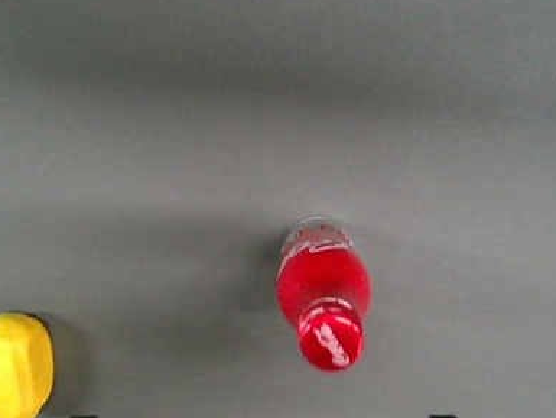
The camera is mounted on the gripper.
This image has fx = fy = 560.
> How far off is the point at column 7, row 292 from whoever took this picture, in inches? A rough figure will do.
16 in.
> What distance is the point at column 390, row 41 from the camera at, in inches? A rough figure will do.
15 in.
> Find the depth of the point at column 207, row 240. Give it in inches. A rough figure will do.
16 in.
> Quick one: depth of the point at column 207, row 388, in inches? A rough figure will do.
17 in.
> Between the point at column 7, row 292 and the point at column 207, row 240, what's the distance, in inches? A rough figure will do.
6 in.
